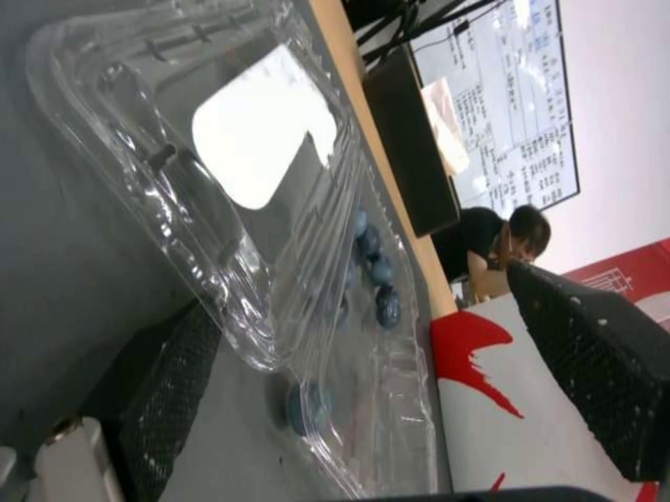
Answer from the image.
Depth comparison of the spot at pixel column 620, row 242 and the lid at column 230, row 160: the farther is the spot at pixel column 620, row 242.
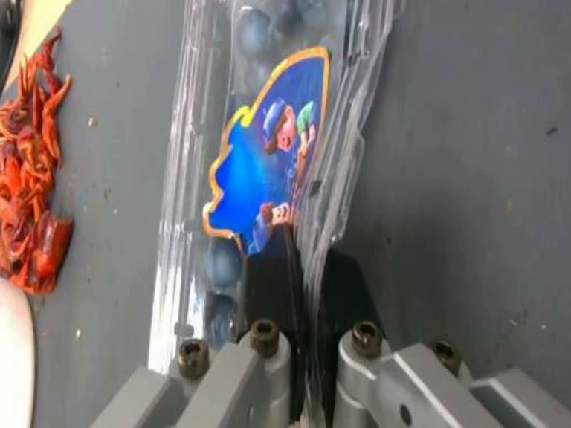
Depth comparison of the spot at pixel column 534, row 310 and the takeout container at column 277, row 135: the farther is the takeout container at column 277, row 135.
